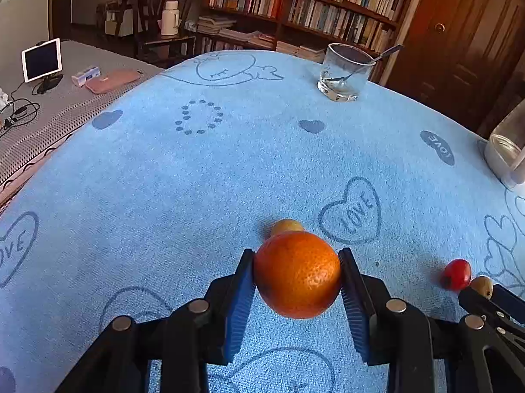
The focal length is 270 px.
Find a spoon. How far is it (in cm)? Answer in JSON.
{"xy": [399, 46], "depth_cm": 30.9}
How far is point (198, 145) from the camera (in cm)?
23.8
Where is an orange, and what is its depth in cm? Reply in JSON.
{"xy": [296, 266], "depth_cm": 9.9}
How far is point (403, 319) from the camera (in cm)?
6.7
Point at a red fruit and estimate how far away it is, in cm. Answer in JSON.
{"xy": [456, 276], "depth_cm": 19.0}
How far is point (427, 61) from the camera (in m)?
1.609
